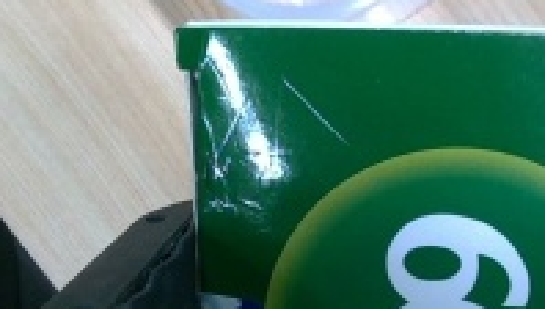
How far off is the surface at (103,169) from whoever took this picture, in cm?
approximately 27.5 cm
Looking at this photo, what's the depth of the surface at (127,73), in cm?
approximately 27.5 cm
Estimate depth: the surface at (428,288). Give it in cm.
approximately 7.9 cm
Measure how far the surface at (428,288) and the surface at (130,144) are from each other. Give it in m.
approximately 0.212 m
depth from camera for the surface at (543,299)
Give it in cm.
approximately 7.5 cm
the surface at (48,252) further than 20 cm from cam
yes
